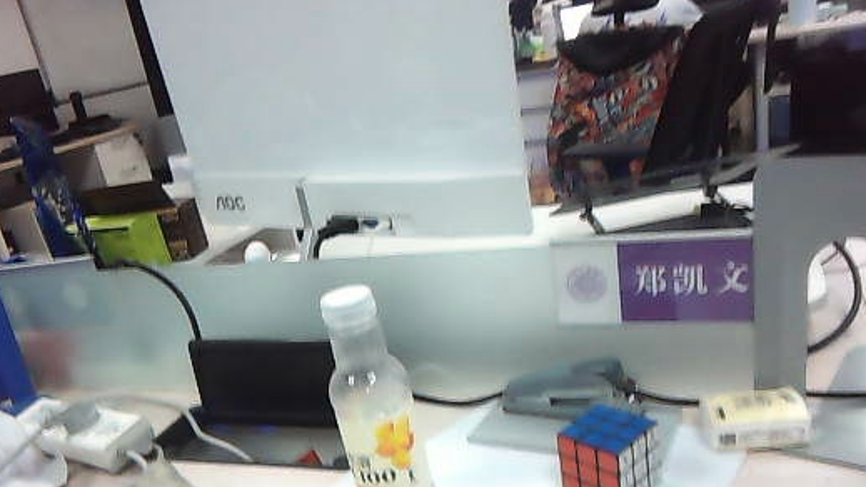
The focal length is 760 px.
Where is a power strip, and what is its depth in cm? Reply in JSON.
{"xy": [94, 436], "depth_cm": 79.2}
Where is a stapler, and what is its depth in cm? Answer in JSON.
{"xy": [558, 392], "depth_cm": 72.9}
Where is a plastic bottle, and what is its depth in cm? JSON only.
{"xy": [372, 402], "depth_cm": 58.4}
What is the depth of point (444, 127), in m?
0.857
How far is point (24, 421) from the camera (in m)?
0.853
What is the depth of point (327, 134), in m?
0.941
